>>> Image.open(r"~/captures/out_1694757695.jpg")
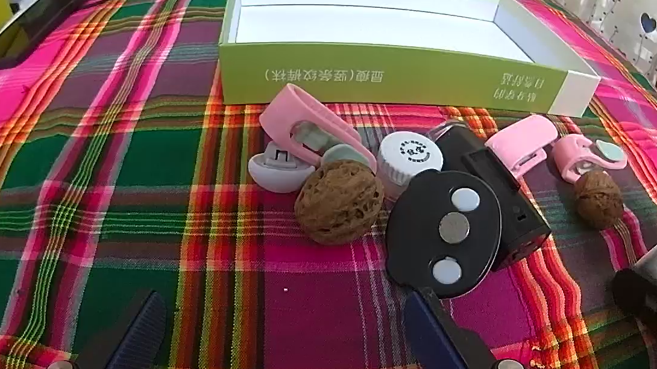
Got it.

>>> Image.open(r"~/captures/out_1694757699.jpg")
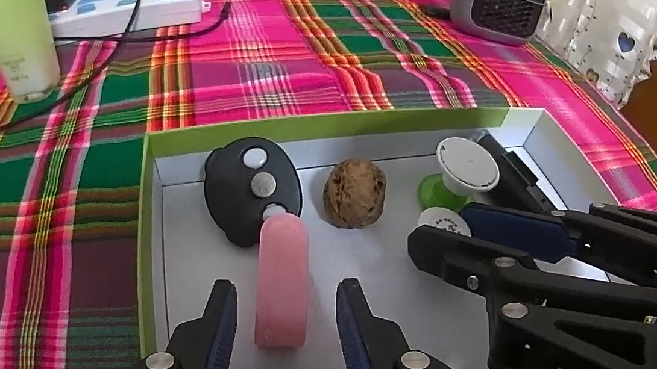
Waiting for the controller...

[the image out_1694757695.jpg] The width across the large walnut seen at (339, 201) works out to 2.8 cm.
